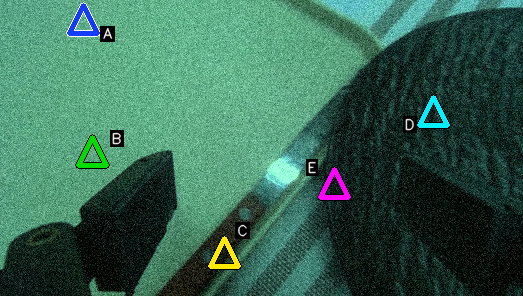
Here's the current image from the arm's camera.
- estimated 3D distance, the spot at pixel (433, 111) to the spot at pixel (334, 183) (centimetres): 7.1
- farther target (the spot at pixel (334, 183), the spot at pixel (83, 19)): spot at pixel (83, 19)
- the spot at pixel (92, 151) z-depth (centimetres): 16.8
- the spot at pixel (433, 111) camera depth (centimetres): 14.5
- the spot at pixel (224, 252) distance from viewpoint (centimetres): 13.4
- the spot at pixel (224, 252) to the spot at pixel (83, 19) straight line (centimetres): 20.5
